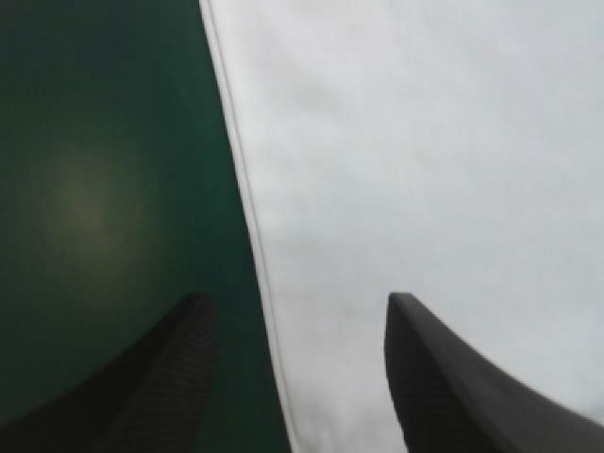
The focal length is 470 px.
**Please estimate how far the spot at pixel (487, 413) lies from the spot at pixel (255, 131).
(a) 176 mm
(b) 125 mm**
(b) 125 mm

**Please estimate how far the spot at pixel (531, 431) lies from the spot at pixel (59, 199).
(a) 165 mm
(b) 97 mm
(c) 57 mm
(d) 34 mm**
(a) 165 mm

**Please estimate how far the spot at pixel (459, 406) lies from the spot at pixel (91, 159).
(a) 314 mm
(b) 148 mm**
(b) 148 mm

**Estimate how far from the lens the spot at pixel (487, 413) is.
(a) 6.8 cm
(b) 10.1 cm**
(a) 6.8 cm

